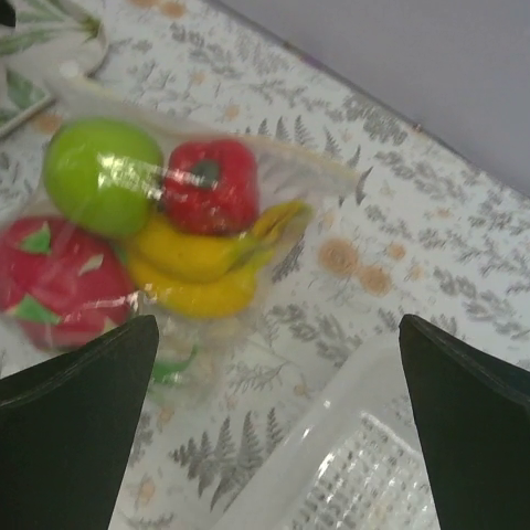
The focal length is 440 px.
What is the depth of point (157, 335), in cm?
15.2
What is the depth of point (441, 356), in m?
0.110
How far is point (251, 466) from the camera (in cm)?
34.2
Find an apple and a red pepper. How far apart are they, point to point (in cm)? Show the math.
Apple: pixel (102, 165), depth ≈ 26.8 cm
Red pepper: pixel (210, 182), depth ≈ 30.2 cm
Difference in the image plane ≈ 6.2 cm
Depth difference = 30.2 − 26.8 = 3.4 cm
Total distance = √(difference in the image plane² + depth difference²) = √(6.2² + 3.4²) = 7.1 cm
